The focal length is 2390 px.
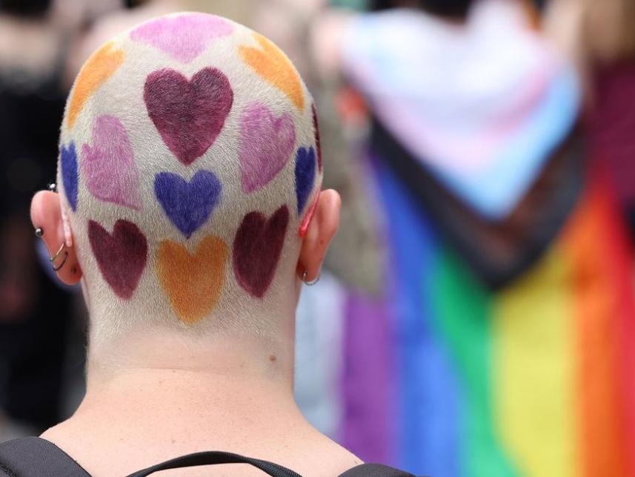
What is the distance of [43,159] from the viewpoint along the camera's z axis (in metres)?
9.67

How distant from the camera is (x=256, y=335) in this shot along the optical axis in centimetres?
352

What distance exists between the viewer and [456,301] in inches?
347

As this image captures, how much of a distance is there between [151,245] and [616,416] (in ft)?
17.3

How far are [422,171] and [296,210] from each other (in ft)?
16.9

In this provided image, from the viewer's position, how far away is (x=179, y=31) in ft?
11.8

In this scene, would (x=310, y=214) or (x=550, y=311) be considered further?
(x=550, y=311)

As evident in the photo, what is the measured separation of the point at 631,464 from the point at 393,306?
1.03 meters

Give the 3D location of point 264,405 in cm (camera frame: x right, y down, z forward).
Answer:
(-8, 24, 344)

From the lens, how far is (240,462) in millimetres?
3132

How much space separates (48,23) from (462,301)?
229 cm

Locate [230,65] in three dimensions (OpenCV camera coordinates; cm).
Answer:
(-13, -26, 356)

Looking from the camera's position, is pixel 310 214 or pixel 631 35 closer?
pixel 310 214

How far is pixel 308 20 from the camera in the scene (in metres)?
8.88

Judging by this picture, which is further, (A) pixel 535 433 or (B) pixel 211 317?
(A) pixel 535 433

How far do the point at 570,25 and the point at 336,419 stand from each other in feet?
6.10

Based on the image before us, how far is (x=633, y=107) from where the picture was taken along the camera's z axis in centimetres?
924

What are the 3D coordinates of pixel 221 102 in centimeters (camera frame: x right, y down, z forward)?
(-14, -20, 350)

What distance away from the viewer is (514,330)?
8.78 meters

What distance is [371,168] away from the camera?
29.4 ft

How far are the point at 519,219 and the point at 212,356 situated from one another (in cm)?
537
